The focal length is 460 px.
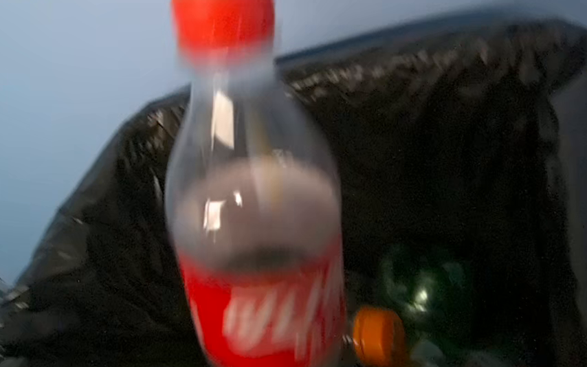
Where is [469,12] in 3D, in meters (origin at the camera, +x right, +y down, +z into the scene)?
(0.109, -0.103, 0.301)

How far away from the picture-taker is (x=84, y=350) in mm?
278

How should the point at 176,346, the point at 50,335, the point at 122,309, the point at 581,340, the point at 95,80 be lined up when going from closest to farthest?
the point at 581,340 < the point at 50,335 < the point at 122,309 < the point at 176,346 < the point at 95,80

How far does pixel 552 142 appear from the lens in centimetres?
18.1

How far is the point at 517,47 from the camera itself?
0.730 feet

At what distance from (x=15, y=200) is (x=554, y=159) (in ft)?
1.950

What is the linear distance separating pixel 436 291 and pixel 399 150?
0.085m

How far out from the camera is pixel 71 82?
394 millimetres

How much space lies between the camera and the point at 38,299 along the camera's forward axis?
10.27 inches

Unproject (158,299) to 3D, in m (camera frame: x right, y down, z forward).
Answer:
(-0.097, 0.075, 0.331)

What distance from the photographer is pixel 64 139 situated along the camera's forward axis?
1.498 feet

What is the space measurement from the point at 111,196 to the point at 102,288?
55 mm

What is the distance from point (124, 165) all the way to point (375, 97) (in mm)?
173

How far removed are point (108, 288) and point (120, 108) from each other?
0.177 meters

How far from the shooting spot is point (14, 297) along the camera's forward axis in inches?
10.21

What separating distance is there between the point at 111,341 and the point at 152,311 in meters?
0.037

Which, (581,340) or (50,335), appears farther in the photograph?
(50,335)

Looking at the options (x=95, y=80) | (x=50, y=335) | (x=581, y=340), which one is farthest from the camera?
(x=95, y=80)

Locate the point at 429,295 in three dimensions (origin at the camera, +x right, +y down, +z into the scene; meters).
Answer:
(0.081, 0.062, 0.310)

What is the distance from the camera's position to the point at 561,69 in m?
0.206

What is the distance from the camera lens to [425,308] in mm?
310
